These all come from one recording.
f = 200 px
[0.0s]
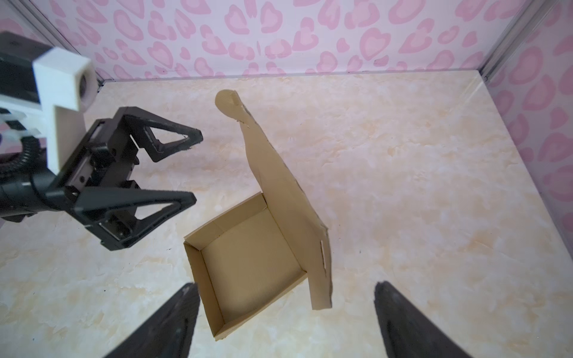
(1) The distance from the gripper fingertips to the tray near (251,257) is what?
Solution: ~29.0 cm.
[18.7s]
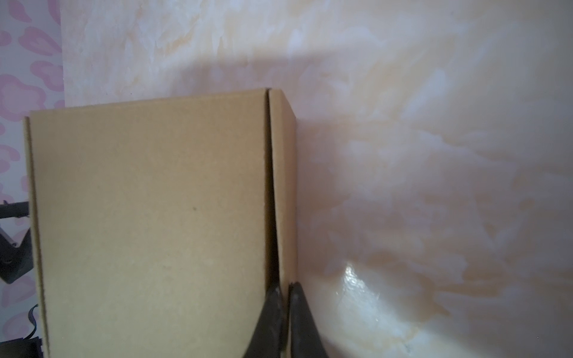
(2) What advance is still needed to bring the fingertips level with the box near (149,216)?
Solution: ~2.1 cm.
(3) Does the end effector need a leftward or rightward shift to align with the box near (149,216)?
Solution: Left.
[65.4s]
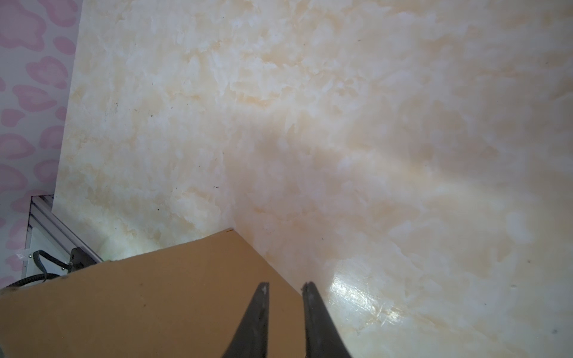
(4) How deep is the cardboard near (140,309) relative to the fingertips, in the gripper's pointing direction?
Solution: ~2.1 cm.
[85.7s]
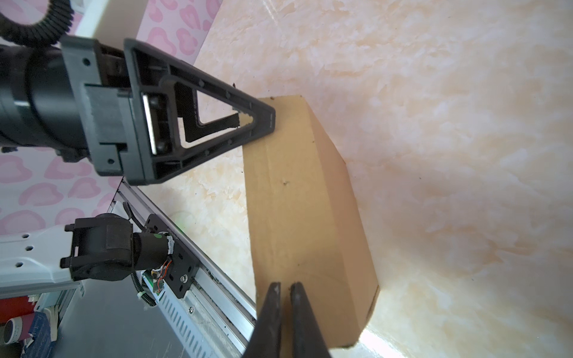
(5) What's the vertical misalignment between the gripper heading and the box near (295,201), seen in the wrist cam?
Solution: 2.2 cm up.
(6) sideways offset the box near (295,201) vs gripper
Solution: 0.7 cm to the right.
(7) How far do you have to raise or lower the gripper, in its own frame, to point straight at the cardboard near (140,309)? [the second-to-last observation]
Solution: 4.3 cm down.
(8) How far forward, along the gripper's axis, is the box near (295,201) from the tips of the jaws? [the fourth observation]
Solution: ~4.1 cm.
